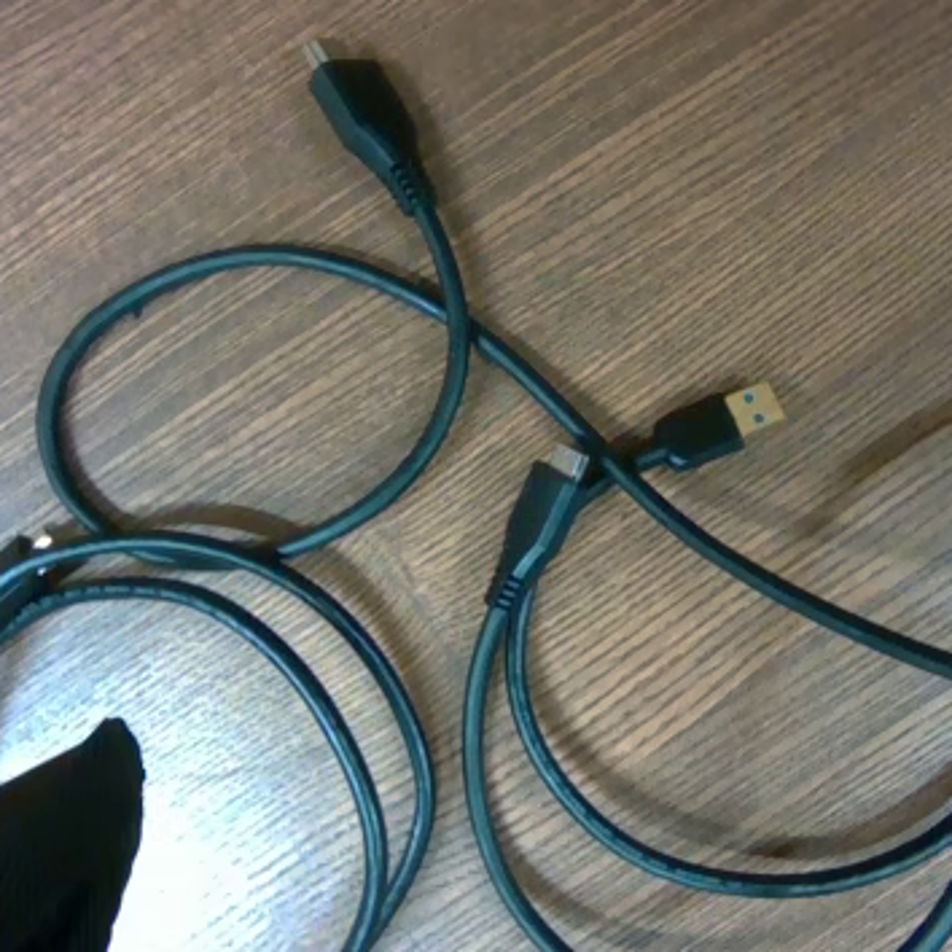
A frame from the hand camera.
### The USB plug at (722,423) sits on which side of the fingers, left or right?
The USB plug at (722,423)? right.

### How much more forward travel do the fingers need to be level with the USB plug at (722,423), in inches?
Still 5.4 inches.

